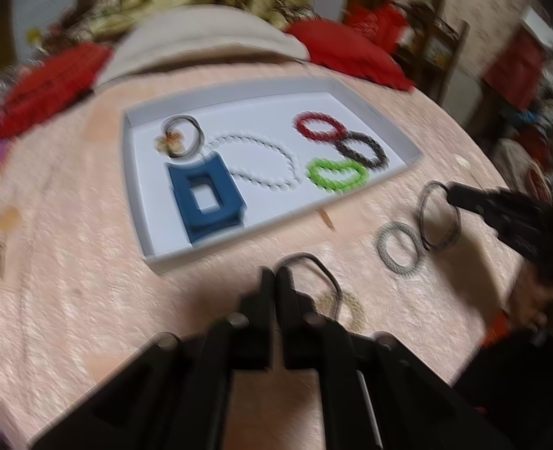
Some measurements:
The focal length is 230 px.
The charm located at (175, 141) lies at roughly 223 mm from the camera.
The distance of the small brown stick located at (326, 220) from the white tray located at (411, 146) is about 187 mm.
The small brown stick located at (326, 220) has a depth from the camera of 210 mm.
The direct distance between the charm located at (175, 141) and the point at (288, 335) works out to 229 mm.
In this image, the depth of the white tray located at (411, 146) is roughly 269 mm.
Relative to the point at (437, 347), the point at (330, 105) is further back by 173 mm.
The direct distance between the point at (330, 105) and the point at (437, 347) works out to 360 mm.
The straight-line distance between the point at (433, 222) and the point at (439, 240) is 26 mm.
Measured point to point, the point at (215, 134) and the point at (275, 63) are 284 mm apart.
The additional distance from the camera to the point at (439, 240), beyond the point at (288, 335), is 149 mm.
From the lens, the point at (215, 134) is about 245 mm away.
